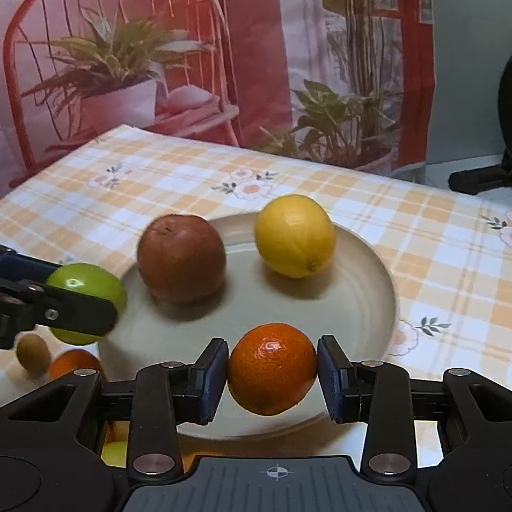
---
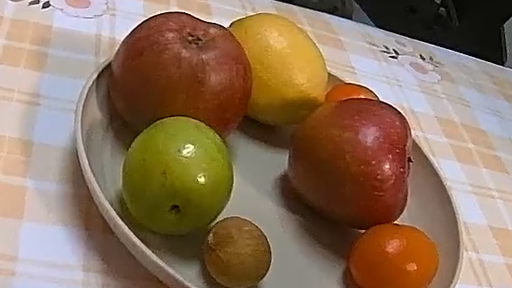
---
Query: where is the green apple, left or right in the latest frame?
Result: Left.
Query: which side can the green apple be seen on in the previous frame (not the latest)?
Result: Left.
